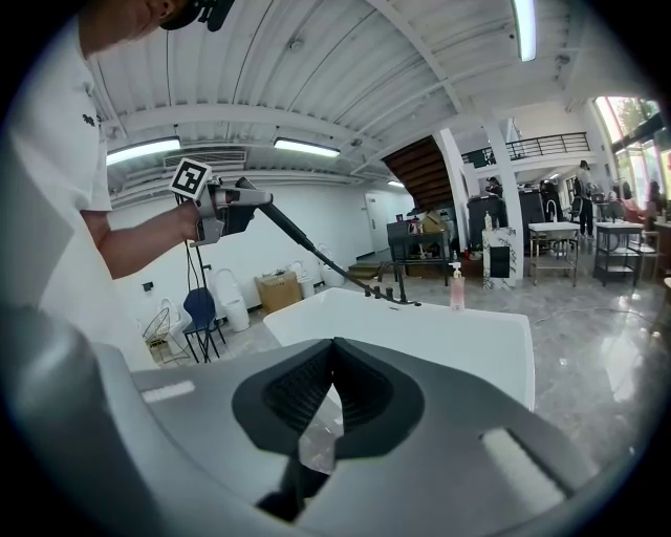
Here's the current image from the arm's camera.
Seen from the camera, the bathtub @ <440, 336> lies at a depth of 0.72 meters.
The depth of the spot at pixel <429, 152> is 2.74 meters.
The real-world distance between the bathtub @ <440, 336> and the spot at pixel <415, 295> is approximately 1.62 meters.
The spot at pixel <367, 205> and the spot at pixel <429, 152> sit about 2.39 meters from each other.
